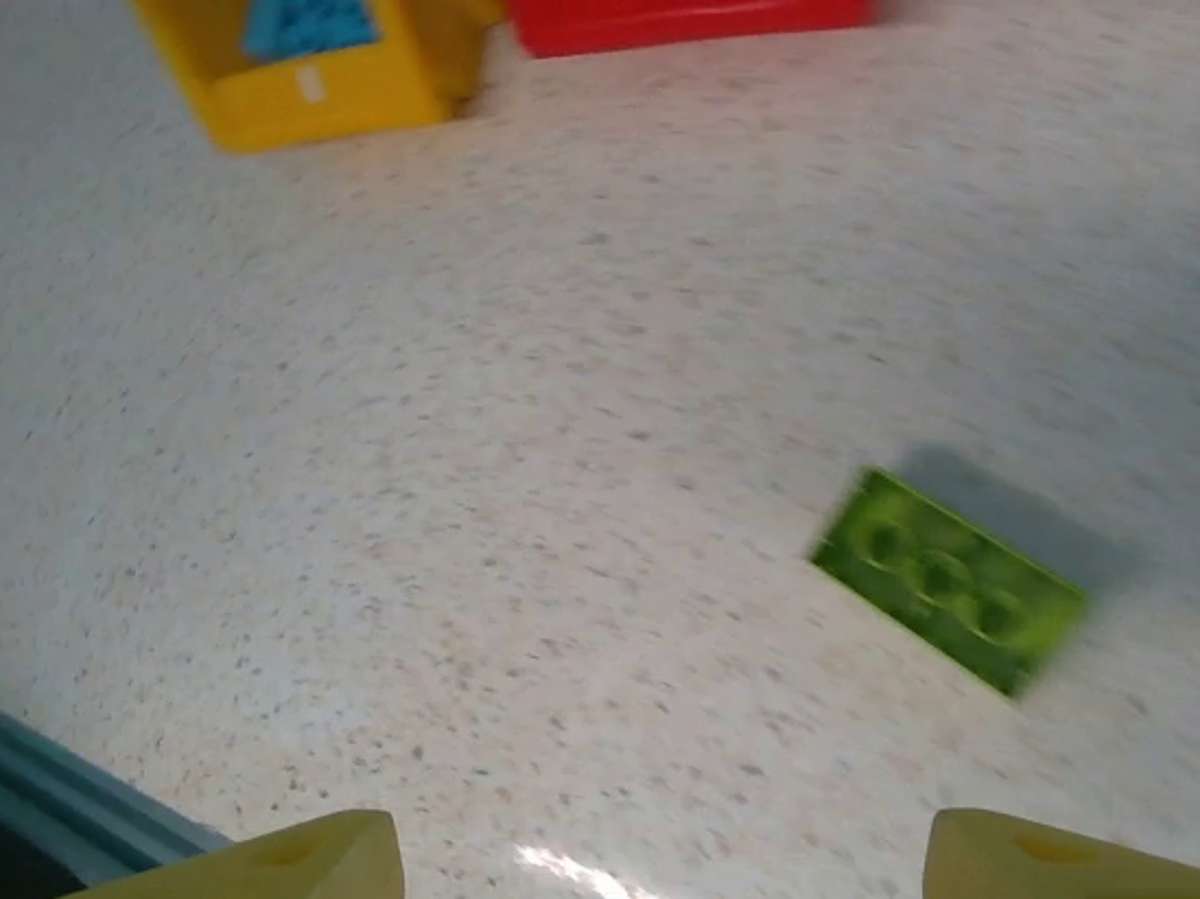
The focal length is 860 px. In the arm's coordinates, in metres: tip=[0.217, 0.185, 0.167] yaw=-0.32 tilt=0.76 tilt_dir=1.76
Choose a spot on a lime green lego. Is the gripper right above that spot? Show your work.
Lime green lego: pixel (943, 578)
Where the gripper would land: (904, 756)
Error right in the picture ≈ 0.017 m
Error up in the picture ≈ 0.046 m
Picture right, in the arm's axes = (cos(yaw), sin(yaw)) = (cos(-0.32), sin(-0.32)) = (0.949, -0.315)
Picture up, in the arm's axes = (-sin(yaw), cos(yaw)) = (0.315, 0.949)
Move = error right * picture right + error up * picture up = 0.017 * (0.949, -0.315) + 0.046 * (0.315, 0.949) = (0.031, 0.038) m
New position = tip + move = (0.217, 0.185) + (0.031, 0.038) = (0.248, 0.223) m
Length of the move = sqrt(0.031^2 + 0.038^2) = 0.049 m
Lined up (within 0.02 m)? 0.049 >= 0.02, so no
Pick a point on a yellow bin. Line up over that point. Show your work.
Yellow bin: pixel (409, 77)
Where the gripper would land: (904, 756)
Error right in the picture ≈ -0.147 m
Error up in the picture ≈ 0.234 m
Picture right, in the arm's axes = (cos(yaw), sin(yaw)) = (cos(-0.32), sin(-0.32)) = (0.949, -0.315)
Picture up, in the arm's axes = (-sin(yaw), cos(yaw)) = (0.315, 0.949)
Move = error right * picture right + error up * picture up = -0.147 * (0.949, -0.315) + 0.234 * (0.315, 0.949) = (-0.066, 0.268) m
New position = tip + move = (0.217, 0.185) + (-0.066, 0.268) = (0.151, 0.453) m
Length of the move = sqrt((-0.066)^2 + 0.268^2) = 0.276 m
Lined up before the move (within 0.02 m)? 0.276 >= 0.02, so no
